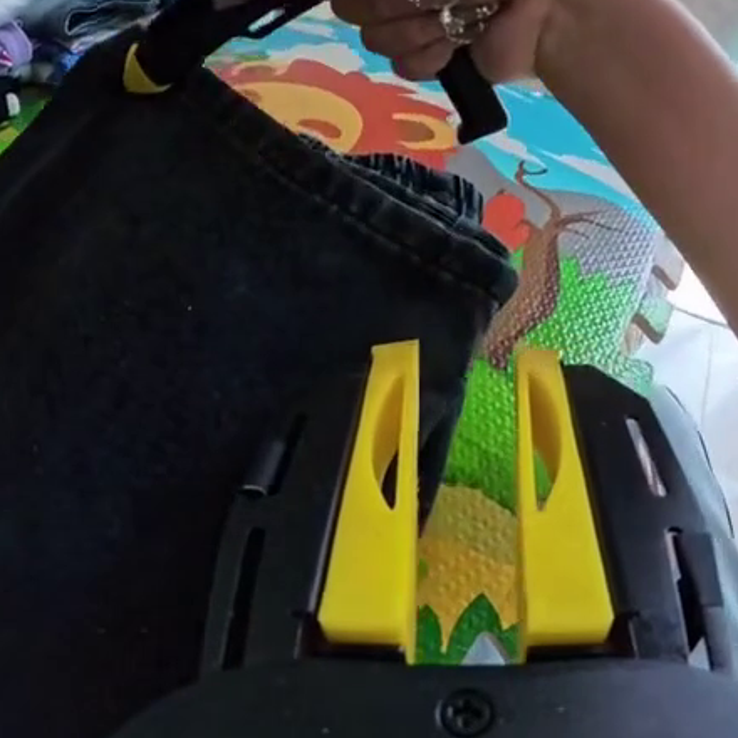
Now determine: the spot at pixel x=571, y=158 or the spot at pixel x=462, y=596, which is farther from the camera? Use a full sentence. Of the spot at pixel x=571, y=158 and the spot at pixel x=462, y=596, the one sitting further away is the spot at pixel x=571, y=158.
Now determine: the spot at pixel x=715, y=396 or the spot at pixel x=584, y=599, which is farther from the camera? Use a full sentence. Of the spot at pixel x=715, y=396 and the spot at pixel x=584, y=599, the one sitting further away is the spot at pixel x=715, y=396.
Now determine: the spot at pixel x=492, y=175 or the spot at pixel x=358, y=547, which is farther from the camera? Use a full sentence. Of the spot at pixel x=492, y=175 and the spot at pixel x=358, y=547, the one sitting further away is the spot at pixel x=492, y=175.
Does the spot at pixel x=312, y=537 sit beyond the 180 mm mark from the camera? Reply YES or NO. NO
Between the spot at pixel x=462, y=596 and the spot at pixel x=571, y=158, how far is it in millimeters? Use a full sentence. A string stretched from the spot at pixel x=571, y=158 to the spot at pixel x=462, y=596 would measure 448 mm.
